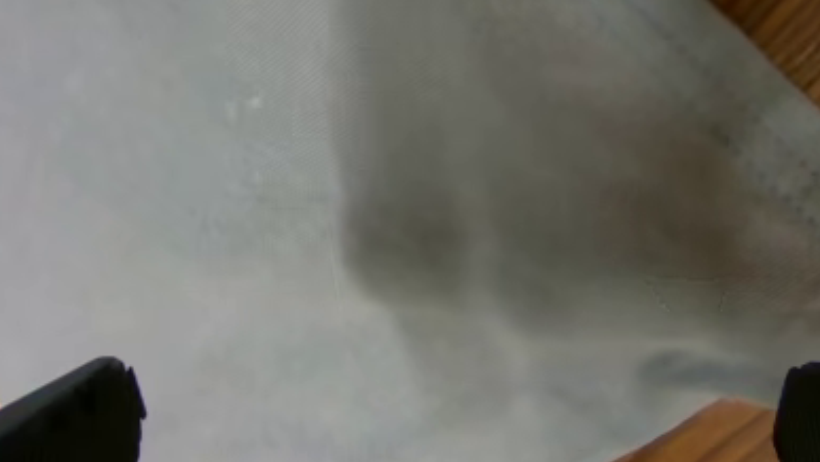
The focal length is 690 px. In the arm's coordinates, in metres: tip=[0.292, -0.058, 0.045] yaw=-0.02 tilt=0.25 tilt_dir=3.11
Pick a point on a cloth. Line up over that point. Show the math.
Cloth: at (282, 117)
Where the gripper would land: (525, 208)
Error right in the picture ≈ -0.054 m
Error up in the picture ≈ 0.014 m
Picture right, in the arm's axes = (cos(yaw), sin(yaw)) = (cos(-0.02), sin(-0.02)) = (1.000, -0.020)
Picture up, in the arm's axes = (-sin(yaw), cos(yaw)) = (0.020, 1.000)
Move = error right · picture right + error up · picture up = -0.054 · (1.000, -0.020) + 0.014 · (0.020, 1.000) = (-0.054, 0.015) m
New position = tip + move = (0.292, -0.058) + (-0.054, 0.015) = (0.238, -0.043) m
Length of the move = √((-0.054)² + 0.015²) = 0.056 m
Already lined up (within 0.02 m)? 0.056 ≥ 0.02, so no
